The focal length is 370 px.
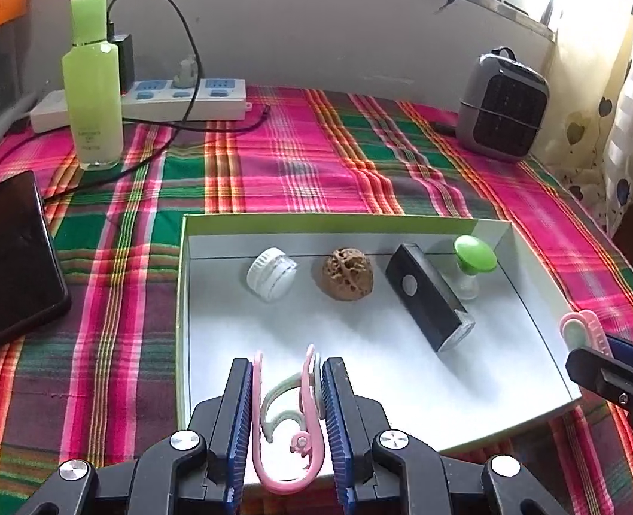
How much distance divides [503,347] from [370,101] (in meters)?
0.40

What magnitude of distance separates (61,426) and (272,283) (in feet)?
0.44

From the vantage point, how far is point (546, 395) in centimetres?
19.5

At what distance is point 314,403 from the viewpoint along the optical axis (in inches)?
4.27

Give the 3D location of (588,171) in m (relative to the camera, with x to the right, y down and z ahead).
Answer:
(0.599, -0.193, 0.631)

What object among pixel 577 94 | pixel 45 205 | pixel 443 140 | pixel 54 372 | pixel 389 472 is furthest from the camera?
pixel 577 94

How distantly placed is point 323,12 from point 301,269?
46.0cm

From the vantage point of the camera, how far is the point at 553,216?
37.1 cm

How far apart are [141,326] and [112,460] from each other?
0.08m

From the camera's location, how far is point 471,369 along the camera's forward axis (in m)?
0.20

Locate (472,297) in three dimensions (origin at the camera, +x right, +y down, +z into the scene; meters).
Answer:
(0.110, 0.027, 0.243)

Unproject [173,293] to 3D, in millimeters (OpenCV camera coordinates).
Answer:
(-82, 21, 201)

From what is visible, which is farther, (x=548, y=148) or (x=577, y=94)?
(x=548, y=148)

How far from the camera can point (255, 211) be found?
0.874 feet

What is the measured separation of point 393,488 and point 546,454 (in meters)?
0.17

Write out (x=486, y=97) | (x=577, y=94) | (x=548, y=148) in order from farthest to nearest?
(x=548, y=148) → (x=577, y=94) → (x=486, y=97)

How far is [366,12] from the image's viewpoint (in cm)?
48.9

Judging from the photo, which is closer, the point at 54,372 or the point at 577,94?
the point at 54,372

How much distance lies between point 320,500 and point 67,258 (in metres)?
0.21

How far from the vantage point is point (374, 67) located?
559 mm

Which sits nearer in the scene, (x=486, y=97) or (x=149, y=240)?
(x=149, y=240)

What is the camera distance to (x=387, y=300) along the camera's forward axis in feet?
0.74

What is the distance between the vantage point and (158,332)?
0.600ft
